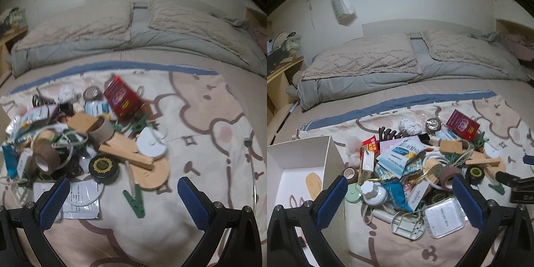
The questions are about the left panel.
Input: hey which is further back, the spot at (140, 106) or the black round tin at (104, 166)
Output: the spot at (140, 106)
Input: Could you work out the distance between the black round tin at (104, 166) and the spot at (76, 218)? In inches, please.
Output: 3.8 in
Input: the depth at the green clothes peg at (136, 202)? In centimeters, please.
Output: 16.0 cm
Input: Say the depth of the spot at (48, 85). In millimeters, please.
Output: 315 mm
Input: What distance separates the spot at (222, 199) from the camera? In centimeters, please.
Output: 16.1 cm
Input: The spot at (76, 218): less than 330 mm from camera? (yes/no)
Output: yes
